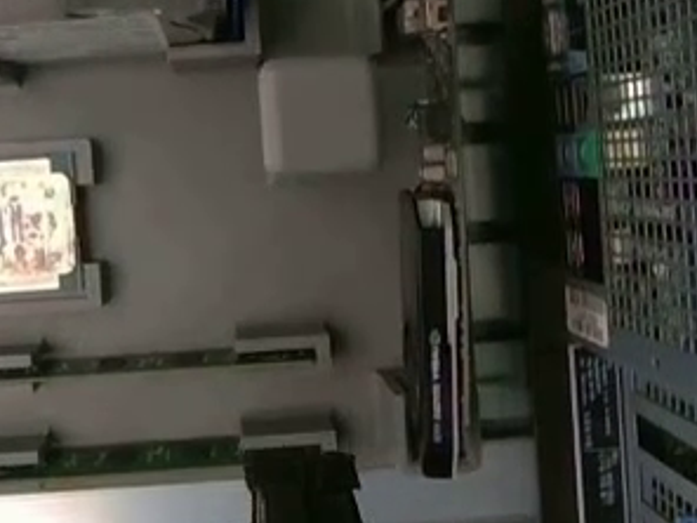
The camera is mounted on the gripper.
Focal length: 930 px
* **the upright expansion card at [434, 335] distance from the square silver CPU at [15, 229]:** 6.2 in.
* **the surface at [38, 206] camera depth:** 13.2 in.
* **the square silver CPU at [15, 229] camera distance:** 13.2 in.
